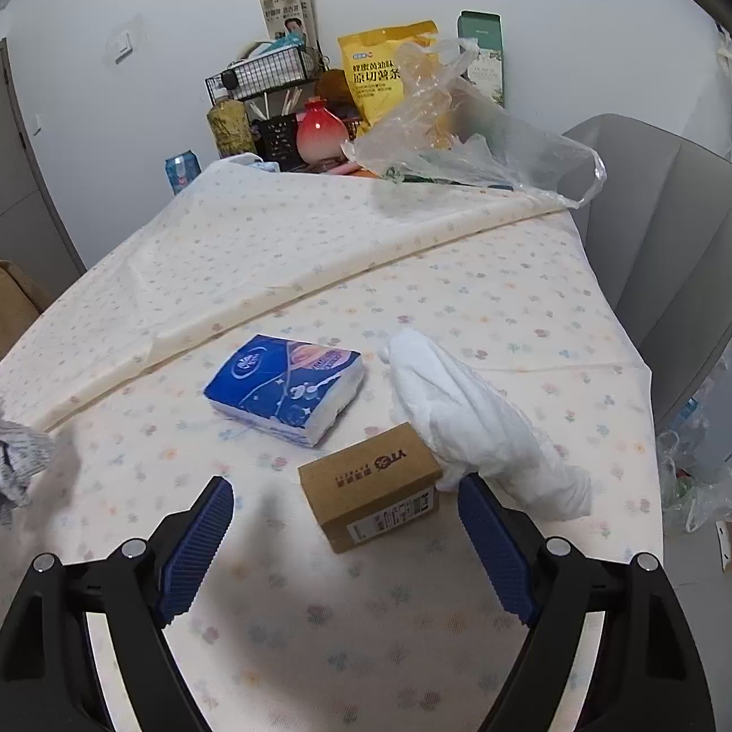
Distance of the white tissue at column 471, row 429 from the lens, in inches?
Estimated at 4.4 in.
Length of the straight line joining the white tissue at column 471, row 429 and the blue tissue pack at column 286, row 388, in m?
About 0.086 m.
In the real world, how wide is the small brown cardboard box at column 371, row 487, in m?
Best guess: 0.044 m.
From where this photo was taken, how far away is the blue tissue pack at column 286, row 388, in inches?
Estimated at 6.3 in.
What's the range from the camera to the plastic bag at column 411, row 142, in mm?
244 mm from the camera.
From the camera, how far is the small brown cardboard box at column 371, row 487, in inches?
Maybe 4.4 in.
